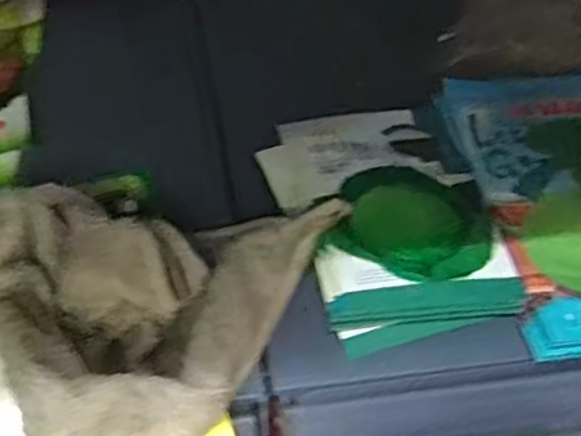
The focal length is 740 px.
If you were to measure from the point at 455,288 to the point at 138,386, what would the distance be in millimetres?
166

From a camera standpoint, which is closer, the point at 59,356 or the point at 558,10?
the point at 59,356

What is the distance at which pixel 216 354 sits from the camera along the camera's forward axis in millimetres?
321

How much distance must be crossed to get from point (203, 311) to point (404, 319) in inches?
3.88

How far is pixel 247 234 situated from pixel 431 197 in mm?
102

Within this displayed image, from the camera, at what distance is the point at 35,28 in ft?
1.660

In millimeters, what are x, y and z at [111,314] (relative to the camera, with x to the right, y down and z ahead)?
(-79, 43, 321)

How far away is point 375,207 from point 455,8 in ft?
0.627

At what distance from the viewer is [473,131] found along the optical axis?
1.481 feet

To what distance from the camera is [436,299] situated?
1.203 ft

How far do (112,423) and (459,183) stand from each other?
231 mm

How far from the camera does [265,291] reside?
36.9cm

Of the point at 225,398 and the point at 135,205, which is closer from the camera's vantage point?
the point at 225,398

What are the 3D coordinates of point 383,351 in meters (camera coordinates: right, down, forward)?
(0.046, 0.066, 0.363)

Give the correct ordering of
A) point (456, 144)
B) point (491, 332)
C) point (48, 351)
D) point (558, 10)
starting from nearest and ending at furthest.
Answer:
point (48, 351), point (491, 332), point (456, 144), point (558, 10)

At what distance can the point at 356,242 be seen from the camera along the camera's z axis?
1.226 feet

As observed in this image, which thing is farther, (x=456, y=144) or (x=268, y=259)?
(x=456, y=144)

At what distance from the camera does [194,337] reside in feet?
1.075

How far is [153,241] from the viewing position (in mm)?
337

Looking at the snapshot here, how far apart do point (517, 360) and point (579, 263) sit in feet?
0.212

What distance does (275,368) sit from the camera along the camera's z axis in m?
0.356

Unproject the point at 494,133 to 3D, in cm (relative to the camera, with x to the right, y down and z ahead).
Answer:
(11.8, -4.8, 45.0)

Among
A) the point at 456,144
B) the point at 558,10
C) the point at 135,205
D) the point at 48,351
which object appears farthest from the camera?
the point at 558,10
